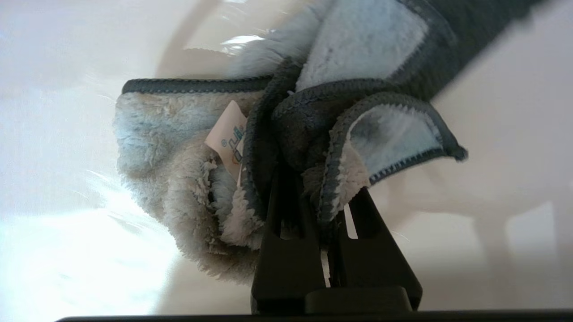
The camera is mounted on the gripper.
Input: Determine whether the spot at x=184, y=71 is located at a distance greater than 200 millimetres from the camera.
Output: no
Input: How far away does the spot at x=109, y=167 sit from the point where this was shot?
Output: approx. 161 millimetres
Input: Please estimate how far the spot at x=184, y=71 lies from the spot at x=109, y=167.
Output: approx. 70 millimetres
